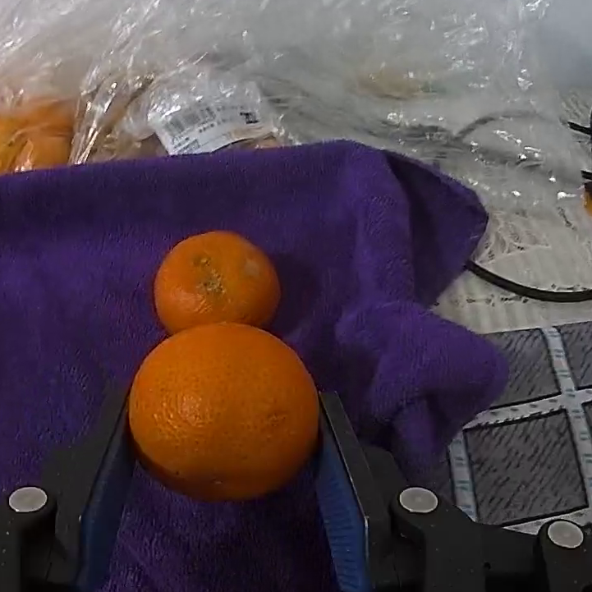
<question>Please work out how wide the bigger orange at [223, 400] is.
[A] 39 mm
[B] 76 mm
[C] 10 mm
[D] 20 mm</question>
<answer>A</answer>
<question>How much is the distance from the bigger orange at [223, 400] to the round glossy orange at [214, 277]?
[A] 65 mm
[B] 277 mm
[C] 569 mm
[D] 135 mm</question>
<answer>A</answer>
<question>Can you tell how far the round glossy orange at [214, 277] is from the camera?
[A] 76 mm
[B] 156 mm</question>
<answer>B</answer>
